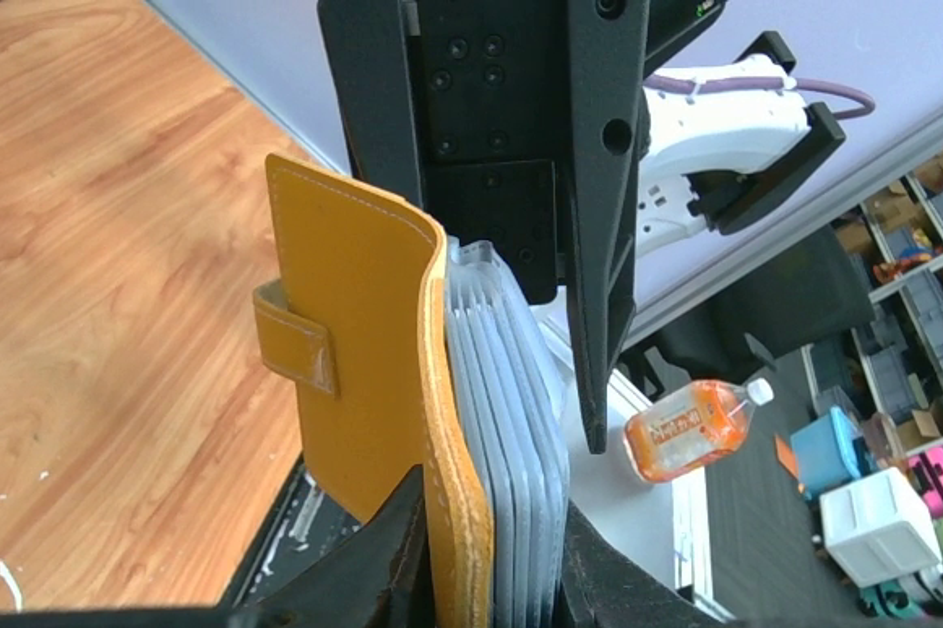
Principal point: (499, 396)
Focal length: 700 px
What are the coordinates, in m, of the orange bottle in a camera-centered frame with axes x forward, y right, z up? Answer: (0.909, 0.248, -0.042)
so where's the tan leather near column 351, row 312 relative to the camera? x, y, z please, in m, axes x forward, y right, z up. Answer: (0.164, -0.034, 0.020)
